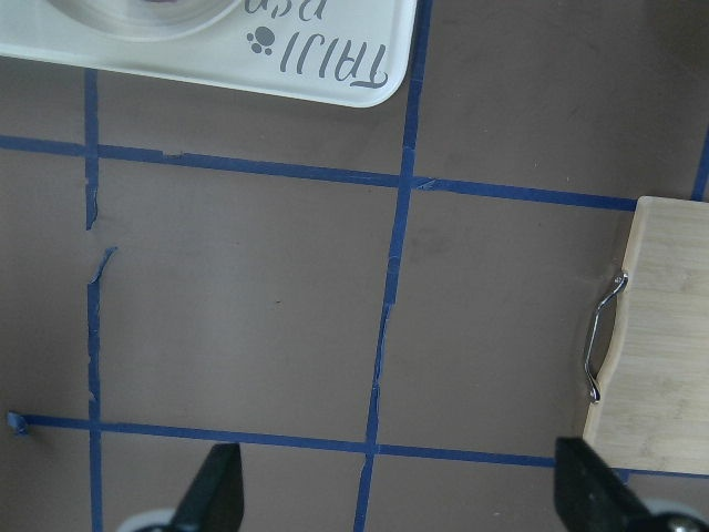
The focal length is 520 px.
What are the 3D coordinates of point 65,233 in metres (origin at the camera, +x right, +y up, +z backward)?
(-0.232, 0.026, -0.410)

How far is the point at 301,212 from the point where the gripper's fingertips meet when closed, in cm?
27.7

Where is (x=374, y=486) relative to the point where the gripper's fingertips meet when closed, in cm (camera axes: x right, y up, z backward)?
(0.5, -14.4, -31.3)

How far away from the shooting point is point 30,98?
1.270 feet

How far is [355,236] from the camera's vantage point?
418 millimetres

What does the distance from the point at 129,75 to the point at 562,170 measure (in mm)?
341

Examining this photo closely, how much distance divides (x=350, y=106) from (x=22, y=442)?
40.8cm

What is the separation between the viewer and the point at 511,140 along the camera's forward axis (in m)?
0.402

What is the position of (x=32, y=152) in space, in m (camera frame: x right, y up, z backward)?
(-0.250, 0.088, -0.396)

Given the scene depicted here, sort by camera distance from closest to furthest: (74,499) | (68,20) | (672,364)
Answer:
(68,20) < (672,364) < (74,499)

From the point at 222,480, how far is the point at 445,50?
0.351 meters

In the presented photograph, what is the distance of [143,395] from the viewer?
0.445 metres

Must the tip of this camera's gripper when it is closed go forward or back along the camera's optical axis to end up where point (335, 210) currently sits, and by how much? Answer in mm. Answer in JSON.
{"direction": "forward", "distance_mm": 253}

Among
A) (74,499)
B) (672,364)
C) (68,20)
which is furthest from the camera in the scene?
(74,499)

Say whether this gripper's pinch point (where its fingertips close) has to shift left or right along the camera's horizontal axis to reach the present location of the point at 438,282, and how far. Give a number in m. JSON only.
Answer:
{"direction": "right", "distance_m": 0.056}

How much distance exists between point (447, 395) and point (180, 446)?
0.241 m

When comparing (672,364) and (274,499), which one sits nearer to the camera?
(672,364)

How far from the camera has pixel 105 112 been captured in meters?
0.391

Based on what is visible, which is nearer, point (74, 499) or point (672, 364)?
point (672, 364)

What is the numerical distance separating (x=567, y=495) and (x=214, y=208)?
33.8 cm

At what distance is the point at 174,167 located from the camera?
1.317ft

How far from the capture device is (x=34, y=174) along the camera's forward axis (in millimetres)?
399

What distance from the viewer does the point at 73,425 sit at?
45.1cm

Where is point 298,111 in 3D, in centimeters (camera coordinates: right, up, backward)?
(-4.5, 11.8, -39.4)

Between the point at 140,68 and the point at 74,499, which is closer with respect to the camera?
the point at 140,68

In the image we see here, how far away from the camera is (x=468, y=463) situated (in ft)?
1.538

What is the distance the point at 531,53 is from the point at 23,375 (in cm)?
48.9
